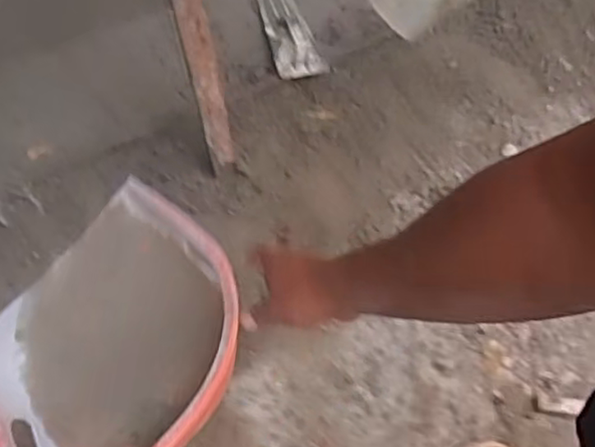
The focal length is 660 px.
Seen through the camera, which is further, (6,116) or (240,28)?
(240,28)

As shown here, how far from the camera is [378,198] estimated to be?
4.639ft

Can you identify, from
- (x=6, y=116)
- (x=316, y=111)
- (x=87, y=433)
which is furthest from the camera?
(x=316, y=111)

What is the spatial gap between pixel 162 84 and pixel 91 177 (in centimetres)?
26.1

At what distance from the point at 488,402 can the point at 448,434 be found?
0.092 m

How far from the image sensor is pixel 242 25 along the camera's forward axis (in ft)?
4.840

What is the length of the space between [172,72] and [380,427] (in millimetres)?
828

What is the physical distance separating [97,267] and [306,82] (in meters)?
0.660

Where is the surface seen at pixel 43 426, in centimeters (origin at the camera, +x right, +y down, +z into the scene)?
(-37.3, 29.9, 93.2)

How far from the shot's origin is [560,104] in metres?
1.572

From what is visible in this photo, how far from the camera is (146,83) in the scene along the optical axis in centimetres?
140.5

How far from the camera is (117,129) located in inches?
53.79

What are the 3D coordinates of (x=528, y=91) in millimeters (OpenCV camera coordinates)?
(497, -294, 1562)

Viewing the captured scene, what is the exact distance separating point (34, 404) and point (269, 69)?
857mm

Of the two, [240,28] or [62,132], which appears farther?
[240,28]

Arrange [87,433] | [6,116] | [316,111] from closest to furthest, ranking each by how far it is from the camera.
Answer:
[87,433] < [6,116] < [316,111]

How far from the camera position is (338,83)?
147.7cm

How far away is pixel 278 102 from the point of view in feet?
4.730

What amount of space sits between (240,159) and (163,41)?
12.56 inches

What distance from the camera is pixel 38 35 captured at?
4.383 feet

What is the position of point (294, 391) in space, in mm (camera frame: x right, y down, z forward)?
(-11, 298, 1210)

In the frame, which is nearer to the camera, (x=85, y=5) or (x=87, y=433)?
(x=87, y=433)

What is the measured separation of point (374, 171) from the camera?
56.55 inches
